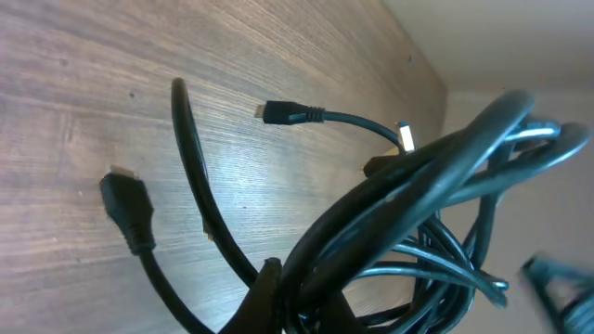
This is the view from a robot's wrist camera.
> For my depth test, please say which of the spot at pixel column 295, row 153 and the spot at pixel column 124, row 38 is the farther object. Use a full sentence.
Between the spot at pixel column 295, row 153 and the spot at pixel column 124, row 38, the one lying at greater depth is the spot at pixel column 295, row 153.
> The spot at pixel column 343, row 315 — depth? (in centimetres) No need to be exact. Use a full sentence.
The spot at pixel column 343, row 315 appears at a camera distance of 6 cm.
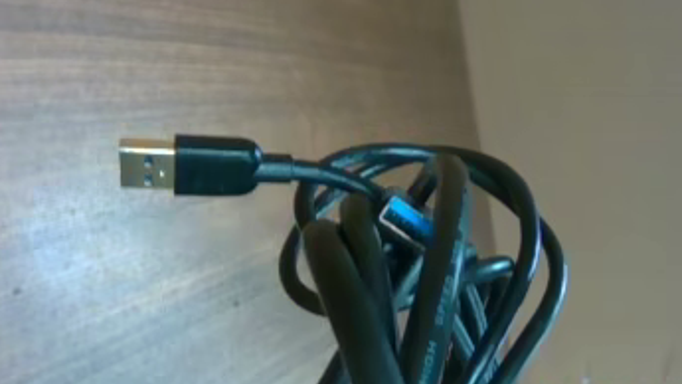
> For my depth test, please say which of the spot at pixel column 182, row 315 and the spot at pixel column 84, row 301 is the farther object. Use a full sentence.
Between the spot at pixel column 182, row 315 and the spot at pixel column 84, row 301, the one lying at greater depth is the spot at pixel column 182, row 315.
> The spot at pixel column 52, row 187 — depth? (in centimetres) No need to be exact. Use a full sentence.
The spot at pixel column 52, row 187 appears at a camera distance of 33 cm.
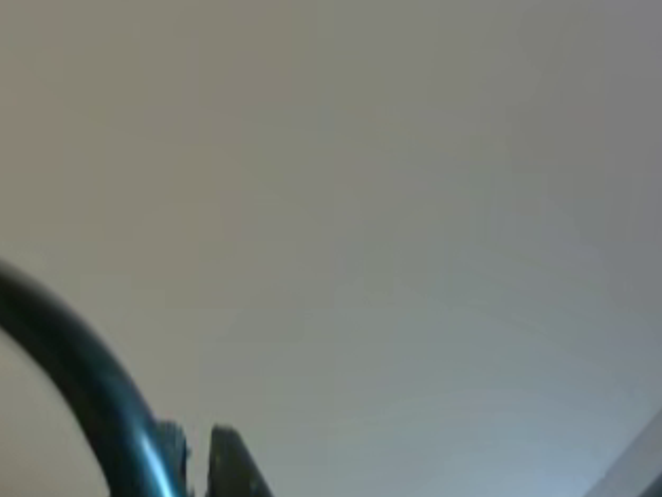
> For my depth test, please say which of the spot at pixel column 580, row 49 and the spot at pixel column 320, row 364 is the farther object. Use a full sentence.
Between the spot at pixel column 580, row 49 and the spot at pixel column 320, row 364, the one lying at greater depth is the spot at pixel column 320, row 364.
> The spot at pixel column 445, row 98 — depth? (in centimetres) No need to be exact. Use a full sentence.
The spot at pixel column 445, row 98 appears at a camera distance of 42 cm.
